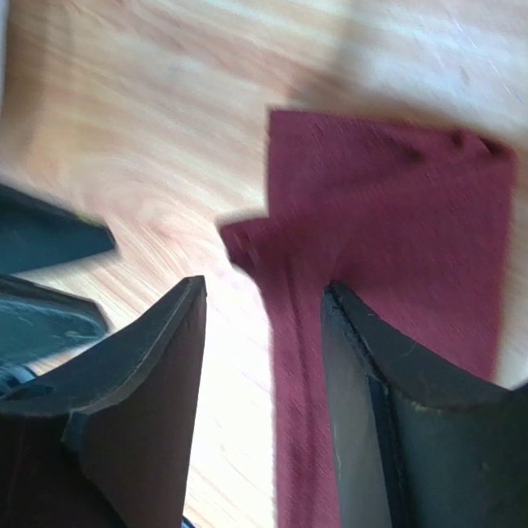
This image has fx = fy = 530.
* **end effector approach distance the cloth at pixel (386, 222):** 1.0 inches.
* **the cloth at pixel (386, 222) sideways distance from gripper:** 1.6 inches to the right.
